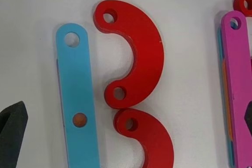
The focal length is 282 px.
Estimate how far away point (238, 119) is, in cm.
20.9
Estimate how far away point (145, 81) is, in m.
0.19
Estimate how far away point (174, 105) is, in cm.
20.9
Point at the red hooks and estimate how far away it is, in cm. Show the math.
Position in the image: (141, 55)
Endpoints: (124, 2), (138, 103)
Apparent span = sqrt((138 - 124)^2 + (103 - 2)^2) = 102 px
Real span: about 6.8 cm
Depth = focal length * real span / apparent span = 282 * 6.8 / 102 = 18.8 cm
